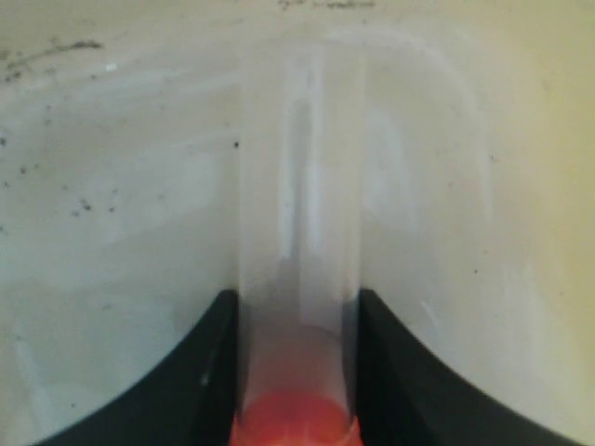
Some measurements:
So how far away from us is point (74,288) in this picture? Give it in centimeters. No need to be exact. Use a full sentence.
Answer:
Measured from the camera, point (74,288) is 11 centimeters away.
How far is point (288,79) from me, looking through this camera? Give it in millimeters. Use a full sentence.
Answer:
Along the camera's viewing axis, point (288,79) is 107 millimeters out.
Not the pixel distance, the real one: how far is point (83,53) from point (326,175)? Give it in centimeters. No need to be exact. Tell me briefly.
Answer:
Straight-line distance, point (83,53) to point (326,175): 6 centimeters.
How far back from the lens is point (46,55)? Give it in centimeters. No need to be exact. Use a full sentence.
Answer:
Point (46,55) appears at a camera distance of 10 centimeters.
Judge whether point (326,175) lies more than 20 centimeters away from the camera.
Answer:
no
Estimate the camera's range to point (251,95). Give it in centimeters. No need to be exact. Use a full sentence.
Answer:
Measured from the camera, point (251,95) is 11 centimeters away.
